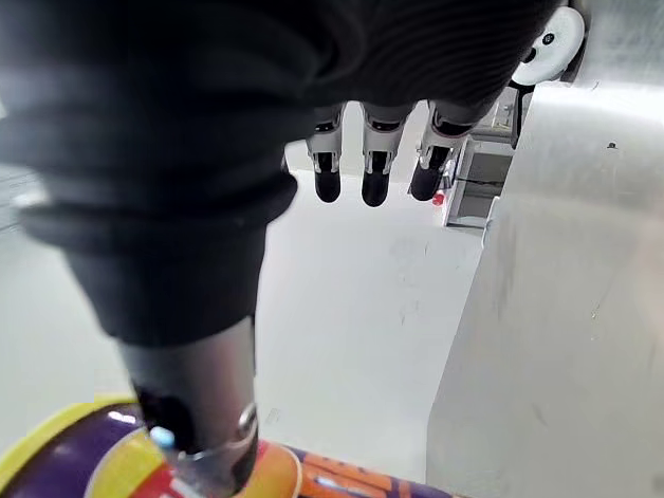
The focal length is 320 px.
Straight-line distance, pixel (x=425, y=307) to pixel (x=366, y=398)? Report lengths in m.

0.350 metres

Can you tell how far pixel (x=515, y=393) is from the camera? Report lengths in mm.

309 millimetres

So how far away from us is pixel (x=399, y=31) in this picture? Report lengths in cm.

6.3 centimetres

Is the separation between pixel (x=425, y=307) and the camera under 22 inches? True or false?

false

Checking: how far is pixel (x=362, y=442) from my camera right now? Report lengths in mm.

656 millimetres

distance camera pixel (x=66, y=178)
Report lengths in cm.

4.7 centimetres

